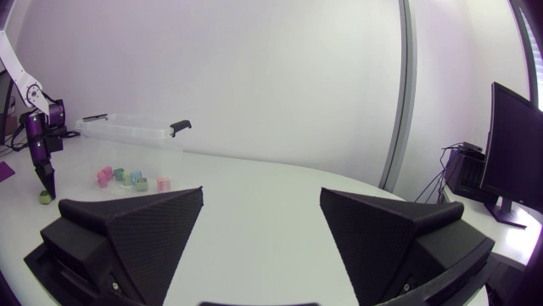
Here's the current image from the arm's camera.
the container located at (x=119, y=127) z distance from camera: 0.306m
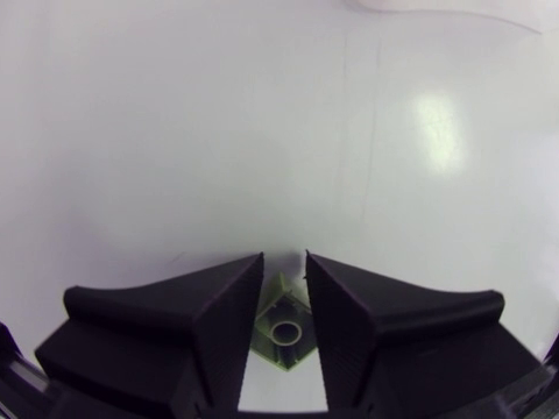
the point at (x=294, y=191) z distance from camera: 0.116m
